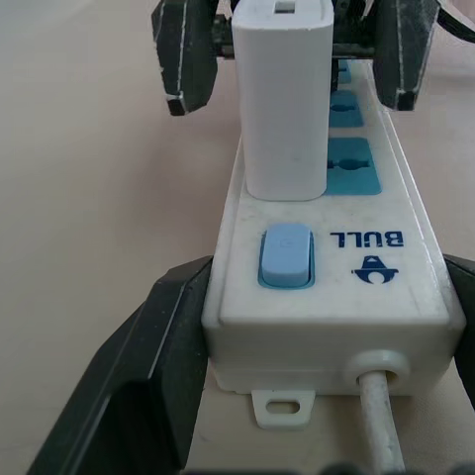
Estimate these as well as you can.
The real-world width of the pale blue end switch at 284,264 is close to 11 millimeters.
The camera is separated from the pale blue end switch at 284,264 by 88 millimeters.
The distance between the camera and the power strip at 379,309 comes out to 83 millimeters.
